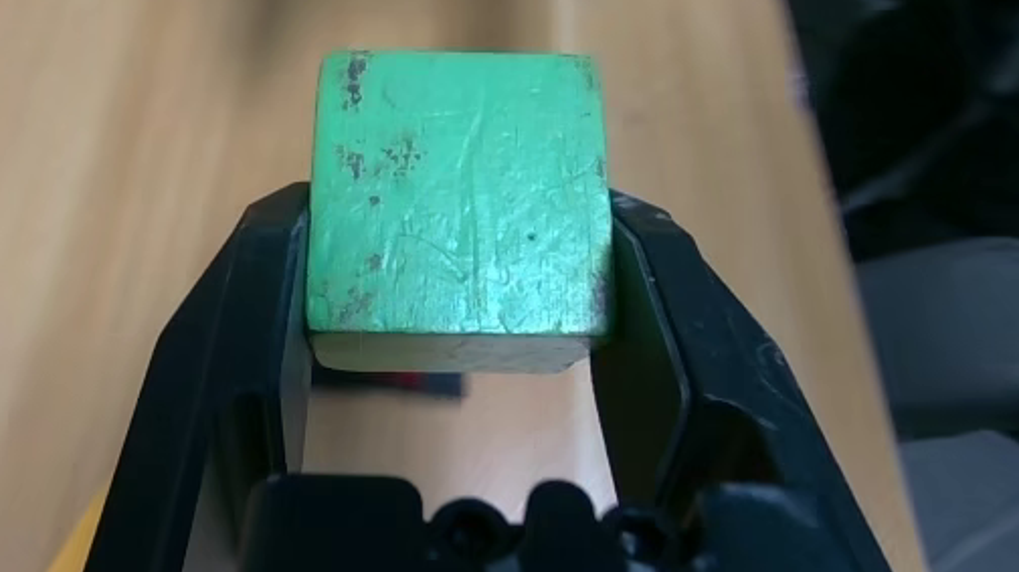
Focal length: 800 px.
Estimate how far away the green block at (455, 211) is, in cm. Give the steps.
True span ~ 3.8 cm
Endpoints: (313, 209), (610, 215)
Apparent span = sqrt((610 - 313)**2 + (215 - 209)**2) = 297 px
Depth = focal length * true span / apparent span = 800 * 3.8 / 297 = 10.2 cm
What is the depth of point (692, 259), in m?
0.10
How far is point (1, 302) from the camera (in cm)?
23.7
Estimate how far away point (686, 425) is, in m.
0.08
